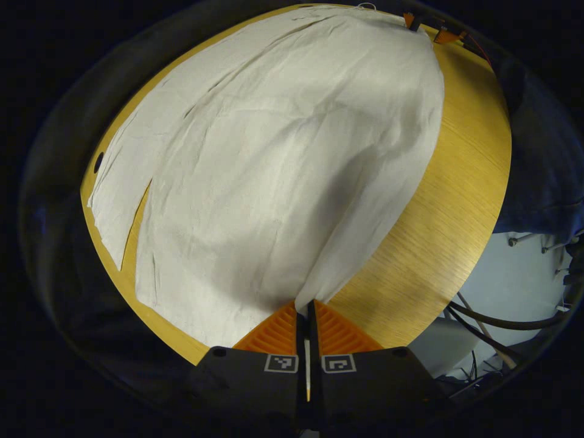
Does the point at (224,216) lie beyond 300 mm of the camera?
no

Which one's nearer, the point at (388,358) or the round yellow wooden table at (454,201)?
point at (388,358)

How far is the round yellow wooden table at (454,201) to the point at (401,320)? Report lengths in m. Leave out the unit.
0.123

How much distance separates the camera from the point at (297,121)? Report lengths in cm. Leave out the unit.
14.7

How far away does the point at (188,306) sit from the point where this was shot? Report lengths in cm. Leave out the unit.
17.1

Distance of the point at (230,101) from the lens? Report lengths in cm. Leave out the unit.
16.0

